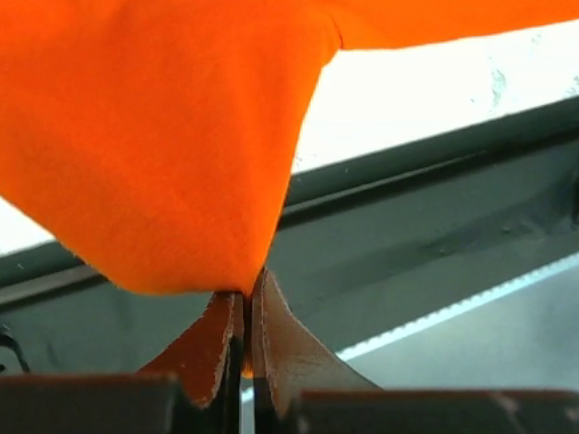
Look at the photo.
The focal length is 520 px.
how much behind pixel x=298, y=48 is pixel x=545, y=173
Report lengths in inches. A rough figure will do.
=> My estimate is 6 in.
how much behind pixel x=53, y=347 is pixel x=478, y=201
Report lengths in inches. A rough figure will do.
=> My estimate is 4 in.
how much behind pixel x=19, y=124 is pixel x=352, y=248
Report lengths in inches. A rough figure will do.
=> My estimate is 6 in.
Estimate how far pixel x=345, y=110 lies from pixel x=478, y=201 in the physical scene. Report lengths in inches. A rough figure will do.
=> That's roughly 6 in.
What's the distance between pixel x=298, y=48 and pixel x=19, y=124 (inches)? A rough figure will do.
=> About 5 in, straight-line.
